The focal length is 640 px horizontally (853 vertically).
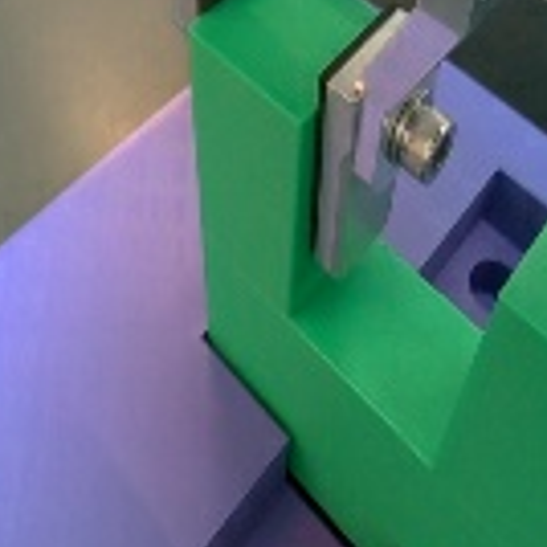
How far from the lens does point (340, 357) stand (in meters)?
0.146

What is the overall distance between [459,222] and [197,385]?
0.319 feet

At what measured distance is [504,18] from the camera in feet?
1.097

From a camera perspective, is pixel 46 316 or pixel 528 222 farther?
pixel 528 222

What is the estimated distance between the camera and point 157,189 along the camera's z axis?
0.209 metres

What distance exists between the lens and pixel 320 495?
17.9 centimetres

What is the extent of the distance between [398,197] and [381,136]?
103 mm

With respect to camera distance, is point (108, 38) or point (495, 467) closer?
point (495, 467)

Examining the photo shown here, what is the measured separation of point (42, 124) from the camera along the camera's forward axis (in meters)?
0.295

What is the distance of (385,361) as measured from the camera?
0.147 metres

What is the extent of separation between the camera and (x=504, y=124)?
9.15 inches

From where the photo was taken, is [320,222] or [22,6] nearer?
[320,222]

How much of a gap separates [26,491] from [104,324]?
1.65 inches

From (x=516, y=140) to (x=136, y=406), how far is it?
14.9 centimetres

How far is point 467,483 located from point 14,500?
0.110 meters

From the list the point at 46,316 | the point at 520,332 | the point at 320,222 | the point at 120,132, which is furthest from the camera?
the point at 120,132

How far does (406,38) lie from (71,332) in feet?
0.383

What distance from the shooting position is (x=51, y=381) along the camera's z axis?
6.87 inches

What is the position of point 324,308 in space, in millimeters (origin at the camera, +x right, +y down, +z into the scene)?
(12, 6, 153)

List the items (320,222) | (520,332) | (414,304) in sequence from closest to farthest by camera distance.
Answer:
1. (520,332)
2. (320,222)
3. (414,304)

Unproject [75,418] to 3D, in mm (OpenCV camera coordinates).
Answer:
(-54, 30, 170)

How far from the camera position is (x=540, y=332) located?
0.317 feet

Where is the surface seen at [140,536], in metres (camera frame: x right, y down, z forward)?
(-0.033, 0.050, 0.156)
